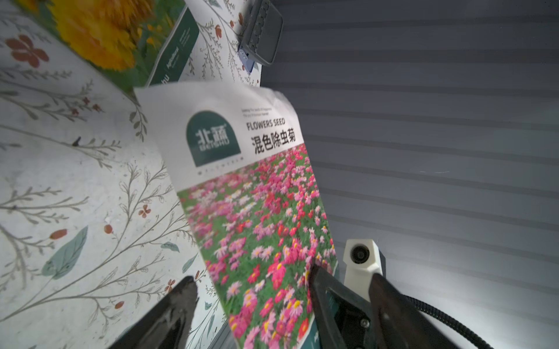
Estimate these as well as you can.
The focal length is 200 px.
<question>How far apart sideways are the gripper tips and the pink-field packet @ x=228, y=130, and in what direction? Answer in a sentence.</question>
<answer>For the fingers to line up with the pink-field packet @ x=228, y=130, the hand should shift 2.7 cm to the left.</answer>
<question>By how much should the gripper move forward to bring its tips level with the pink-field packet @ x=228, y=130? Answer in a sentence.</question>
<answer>Along the gripper's pointing direction, the pink-field packet @ x=228, y=130 lies ahead of the fingertips by 3.8 cm.</answer>
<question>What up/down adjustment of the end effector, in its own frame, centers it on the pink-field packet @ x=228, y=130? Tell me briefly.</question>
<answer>It's 6.1 cm up in the gripper's frame.</answer>
